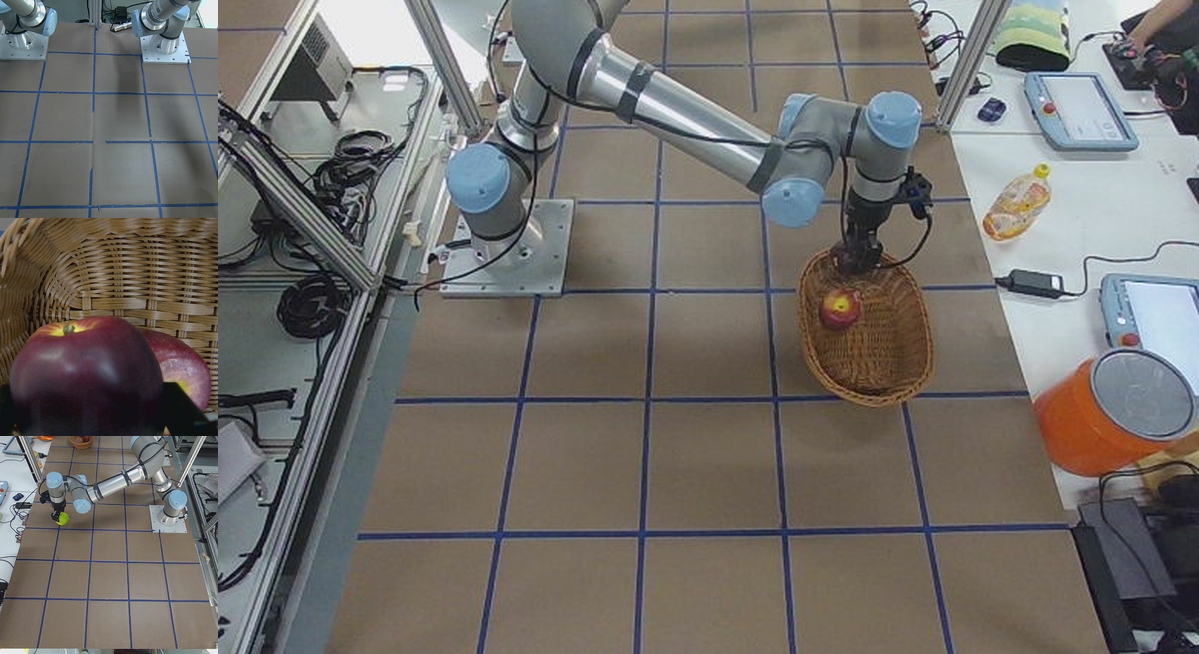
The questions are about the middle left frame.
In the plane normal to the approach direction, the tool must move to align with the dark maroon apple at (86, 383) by 0 centimetres to the left and 2 centimetres up.
